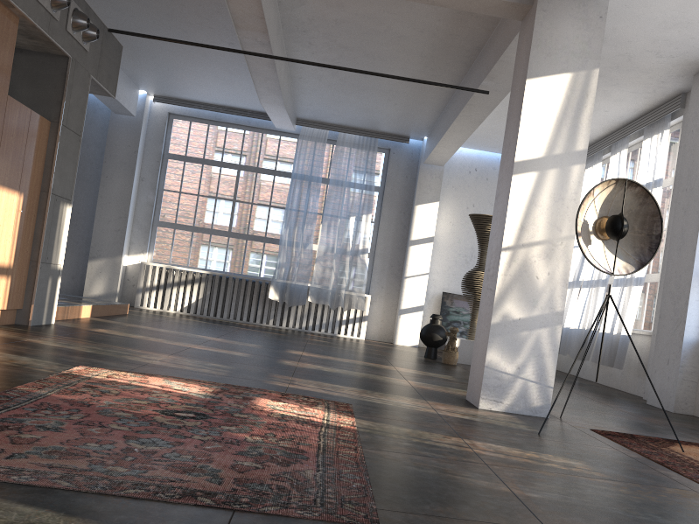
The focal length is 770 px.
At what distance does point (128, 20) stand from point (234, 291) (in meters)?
5.55

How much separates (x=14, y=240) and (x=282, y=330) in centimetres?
691

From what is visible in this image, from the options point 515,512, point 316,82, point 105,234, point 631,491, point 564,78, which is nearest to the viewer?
point 515,512

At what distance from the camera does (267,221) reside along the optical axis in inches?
593

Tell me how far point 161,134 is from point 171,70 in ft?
8.03

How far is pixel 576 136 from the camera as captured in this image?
627 cm

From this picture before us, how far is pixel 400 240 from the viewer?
1514 centimetres

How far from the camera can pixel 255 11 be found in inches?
319

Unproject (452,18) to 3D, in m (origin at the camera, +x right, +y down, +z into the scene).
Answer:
(1.15, -2.70, 8.68)

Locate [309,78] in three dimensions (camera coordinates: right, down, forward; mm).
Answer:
(-608, -2792, 12000)

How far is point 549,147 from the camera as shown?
6.25m

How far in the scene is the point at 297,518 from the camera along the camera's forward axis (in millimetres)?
2465

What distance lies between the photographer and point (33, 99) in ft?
26.2

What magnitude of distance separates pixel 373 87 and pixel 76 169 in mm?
4961

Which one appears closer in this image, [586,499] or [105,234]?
[586,499]

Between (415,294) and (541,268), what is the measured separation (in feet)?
28.0

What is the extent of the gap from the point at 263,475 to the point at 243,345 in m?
6.40

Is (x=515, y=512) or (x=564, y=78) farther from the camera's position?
(x=564, y=78)

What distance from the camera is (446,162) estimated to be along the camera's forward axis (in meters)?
14.2

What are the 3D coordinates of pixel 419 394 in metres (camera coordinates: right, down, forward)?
(0.60, 1.13, 6.54)

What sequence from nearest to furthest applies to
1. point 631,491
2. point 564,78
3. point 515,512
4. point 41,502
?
point 41,502 < point 515,512 < point 631,491 < point 564,78

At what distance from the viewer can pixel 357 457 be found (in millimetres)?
3530

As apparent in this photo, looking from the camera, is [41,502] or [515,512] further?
[515,512]
